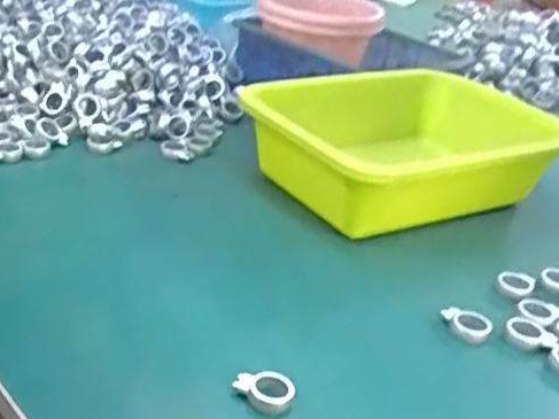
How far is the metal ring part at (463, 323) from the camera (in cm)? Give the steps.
Edges: (441, 310), (489, 336)
Actual span ~ 3.7 cm
Span in the image = sqrt((489 - 441)**2 + (336 - 310)**2) = 55 px
Focal length ~ 730 px
Depth = focal length * actual span / span in the image = 730 * 3.7 / 55 = 49.1 cm
